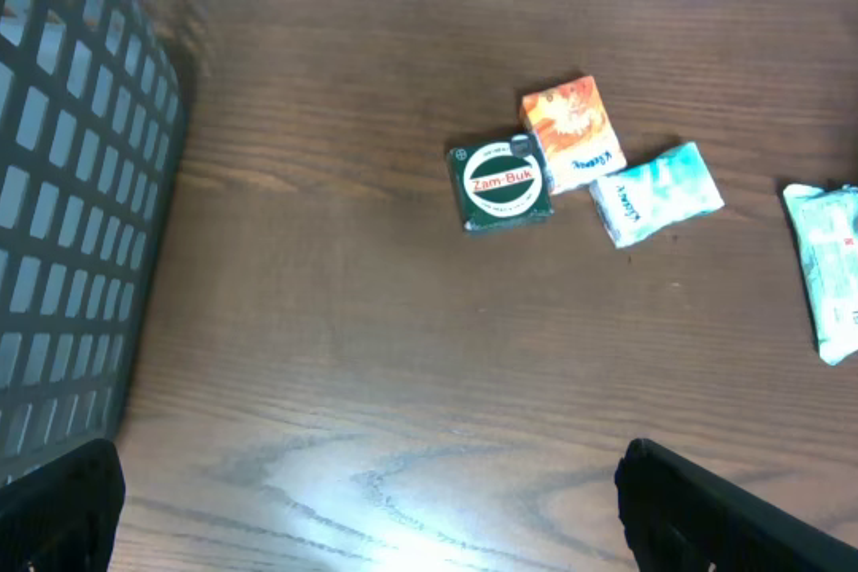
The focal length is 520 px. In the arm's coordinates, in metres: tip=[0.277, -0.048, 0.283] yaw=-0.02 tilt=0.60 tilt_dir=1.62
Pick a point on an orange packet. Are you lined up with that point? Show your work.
Orange packet: pixel (563, 113)
Going straight down, the gripper lands at: (380, 390)
Offset right in the picture ≈ 0.132 m
Offset up in the picture ≈ 0.200 m
Picture right, in the arm's axes = (cos(yaw), sin(yaw)) = (cos(-0.02), sin(-0.02)) = (1.000, -0.020)
Picture up, in the arm's axes = (-sin(yaw), cos(yaw)) = (0.020, 1.000)
Move = offset right × picture right + offset up × picture up = 0.132 × (1.000, -0.020) + 0.200 × (0.020, 1.000) = (0.136, 0.197) m
New position = tip + move = (0.277, -0.048) + (0.136, 0.197) = (0.413, 0.149) m
Distance to move = √(0.136² + 0.197²) = 0.239 m
Lined up (within 0.02 m)? 0.239 ≥ 0.02, so no
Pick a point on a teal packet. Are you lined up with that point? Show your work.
Teal packet: pixel (658, 193)
Going straight down, the gripper lands at: (380, 390)
Offset right in the picture ≈ 0.192 m
Offset up in the picture ≈ 0.138 m
Picture right, in the arm's axes = (cos(yaw), sin(yaw)) = (cos(-0.02), sin(-0.02)) = (1.000, -0.020)
Picture up, in the arm's axes = (-sin(yaw), cos(yaw)) = (0.020, 1.000)
Move = offset right × picture right + offset up × picture up = 0.192 × (1.000, -0.020) + 0.138 × (0.020, 1.000) = (0.195, 0.134) m
New position = tip + move = (0.277, -0.048) + (0.195, 0.134) = (0.472, 0.086) m
Distance to move = √(0.195² + 0.134²) = 0.237 m
Lined up (within 0.02 m)? 0.237 ≥ 0.02, so no
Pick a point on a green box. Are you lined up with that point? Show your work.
Green box: pixel (499, 167)
Going straight down, the gripper lands at: (380, 390)
Offset right in the picture ≈ 0.086 m
Offset up in the picture ≈ 0.161 m
Picture right, in the arm's axes = (cos(yaw), sin(yaw)) = (cos(-0.02), sin(-0.02)) = (1.000, -0.020)
Picture up, in the arm's axes = (-sin(yaw), cos(yaw)) = (0.020, 1.000)
Move = offset right × picture right + offset up × picture up = 0.086 × (1.000, -0.020) + 0.161 × (0.020, 1.000) = (0.089, 0.159) m
New position = tip + move = (0.277, -0.048) + (0.089, 0.159) = (0.366, 0.111) m
Distance to move = √(0.089² + 0.159²) = 0.182 m
Lined up (within 0.02 m)? 0.182 ≥ 0.02, so no
